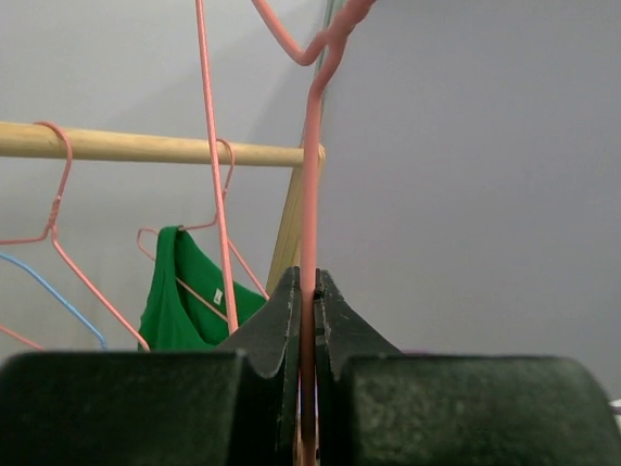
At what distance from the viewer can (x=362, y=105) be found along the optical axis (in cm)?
99.8

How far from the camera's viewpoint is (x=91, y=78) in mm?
656

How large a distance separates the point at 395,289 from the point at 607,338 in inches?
16.04

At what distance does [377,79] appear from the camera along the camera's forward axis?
0.97 meters

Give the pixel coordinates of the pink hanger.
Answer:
[312, 179]

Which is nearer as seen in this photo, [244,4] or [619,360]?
[619,360]

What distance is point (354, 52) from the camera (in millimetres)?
1003

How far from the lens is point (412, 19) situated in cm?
90.9

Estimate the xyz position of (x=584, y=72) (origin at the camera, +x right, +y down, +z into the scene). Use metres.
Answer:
(0.475, -0.278, 0.712)

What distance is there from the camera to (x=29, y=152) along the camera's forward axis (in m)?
0.36

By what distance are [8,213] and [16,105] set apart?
15.5 centimetres

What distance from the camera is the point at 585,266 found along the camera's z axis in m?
0.73

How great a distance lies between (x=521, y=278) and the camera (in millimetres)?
797

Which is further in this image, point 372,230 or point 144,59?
point 372,230

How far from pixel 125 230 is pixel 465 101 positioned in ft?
2.32

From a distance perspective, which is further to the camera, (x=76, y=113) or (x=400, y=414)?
(x=76, y=113)

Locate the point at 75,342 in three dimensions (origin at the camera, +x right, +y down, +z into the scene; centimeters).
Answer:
(-42.6, 19.9, 77.1)

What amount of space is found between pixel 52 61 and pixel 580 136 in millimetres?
858
